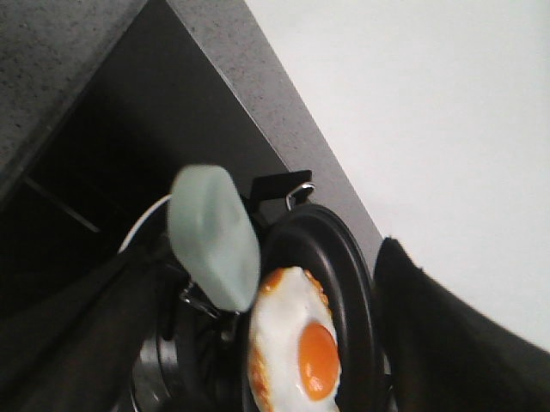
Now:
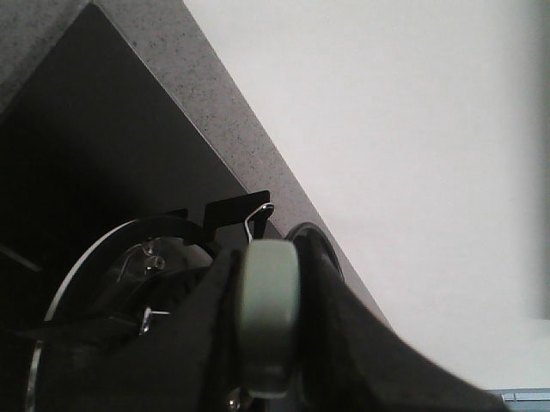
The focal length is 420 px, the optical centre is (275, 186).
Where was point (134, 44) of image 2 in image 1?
[192, 29]
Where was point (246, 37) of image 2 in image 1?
[295, 23]
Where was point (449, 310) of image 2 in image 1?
[489, 301]
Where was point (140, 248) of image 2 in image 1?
moved
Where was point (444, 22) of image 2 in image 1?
[491, 10]
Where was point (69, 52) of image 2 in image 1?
[137, 37]
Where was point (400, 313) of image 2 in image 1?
hidden
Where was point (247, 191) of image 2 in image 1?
[289, 170]
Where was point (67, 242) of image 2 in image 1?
[132, 201]
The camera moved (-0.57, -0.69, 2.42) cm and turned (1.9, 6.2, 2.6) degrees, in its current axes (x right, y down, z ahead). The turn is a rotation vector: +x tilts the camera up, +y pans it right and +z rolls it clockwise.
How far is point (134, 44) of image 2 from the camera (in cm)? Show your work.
Match in image 1: (192, 29)
Lens distortion: small
With the camera's turn undone = (192, 29) rotated by (-1.9, -6.2, -2.6) degrees = (138, 45)
Disparity in x = 138 − 134 = 4 px, too small to triangulate
Depth by eye ≈ 28.7 cm
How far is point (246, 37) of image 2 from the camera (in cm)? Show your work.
Match in image 1: (295, 23)
Lens distortion: small
With the camera's turn undone = (295, 23) rotated by (-1.9, -6.2, -2.6) degrees = (243, 39)
Disparity in x = 243 − 246 = -3 px, too small to triangulate
Depth by eye ≈ 36.8 cm
